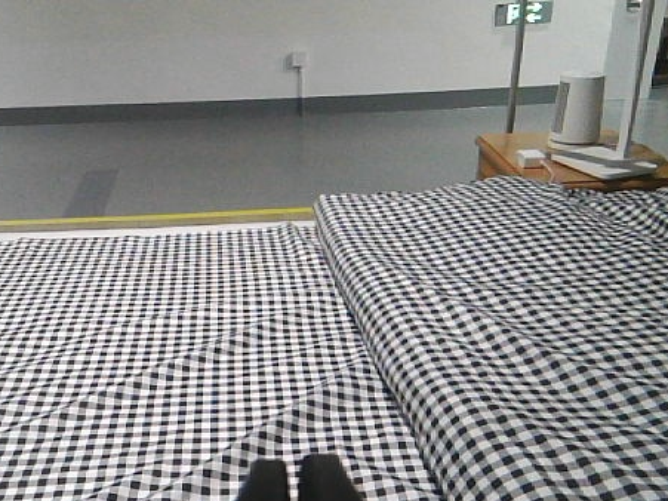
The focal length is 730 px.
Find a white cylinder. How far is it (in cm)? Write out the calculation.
Pixel: (579, 104)
Edge pixels: (573, 144), (582, 71)
Apparent size = √((582 − 573)² + (144 − 71)²) = 74 px
Real size ≈ 18.3 cm
Distance = focal length × real size / apparent size = 730 × 18.3 / 74 = 180.5 cm
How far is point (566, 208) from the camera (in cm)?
127.0
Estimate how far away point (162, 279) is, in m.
1.291
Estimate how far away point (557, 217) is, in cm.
123.8
